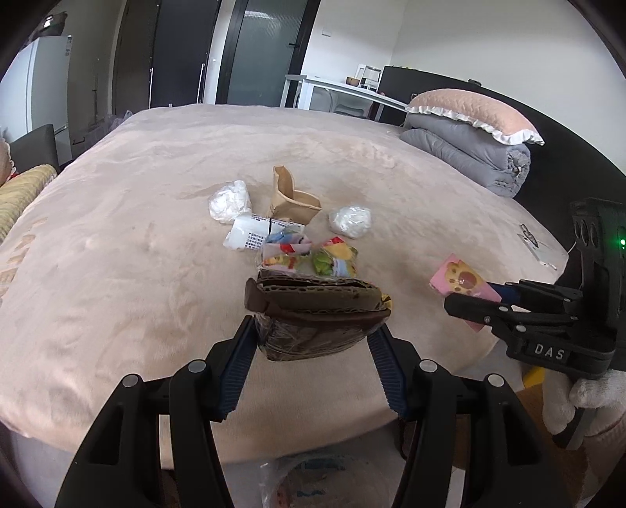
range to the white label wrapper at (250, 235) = 23.8 centimetres.
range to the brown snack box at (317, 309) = 8.5 centimetres.
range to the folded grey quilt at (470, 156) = 87.2 centimetres.
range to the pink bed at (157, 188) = 32.9 centimetres.
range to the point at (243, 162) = 45.2 centimetres.
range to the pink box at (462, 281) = 16.7 centimetres.
